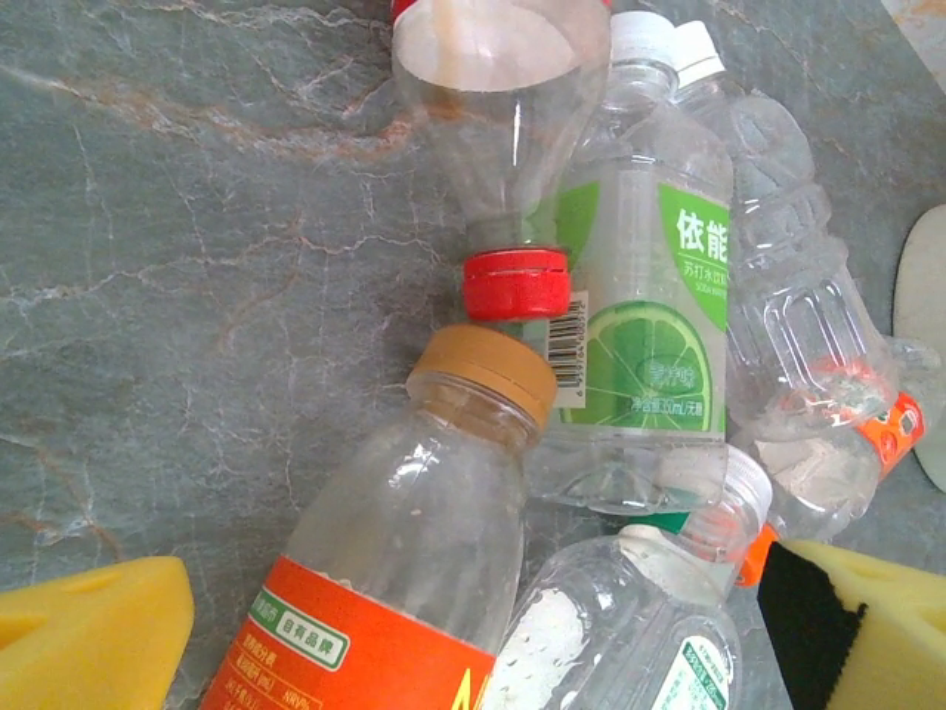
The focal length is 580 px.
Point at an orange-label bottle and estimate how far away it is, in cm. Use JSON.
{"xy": [317, 647], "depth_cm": 11.0}
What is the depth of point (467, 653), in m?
0.123
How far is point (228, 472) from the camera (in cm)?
15.1
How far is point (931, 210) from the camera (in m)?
0.414
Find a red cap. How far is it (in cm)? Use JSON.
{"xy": [510, 284], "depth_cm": 15.4}
